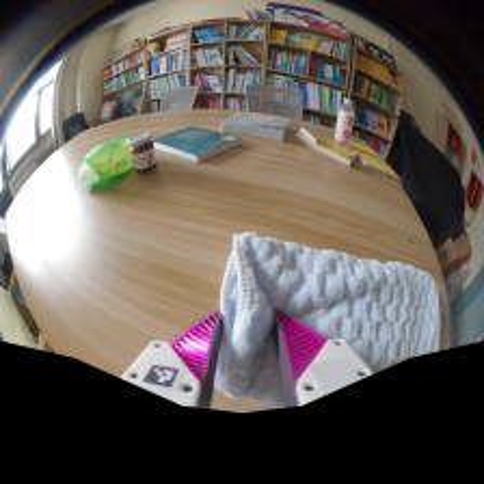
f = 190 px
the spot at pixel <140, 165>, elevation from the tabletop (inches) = 1.3
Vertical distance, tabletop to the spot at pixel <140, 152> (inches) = 2.5
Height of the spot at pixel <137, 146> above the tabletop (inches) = 3.1
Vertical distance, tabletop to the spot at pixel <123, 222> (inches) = 0.0
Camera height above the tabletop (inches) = 8.1
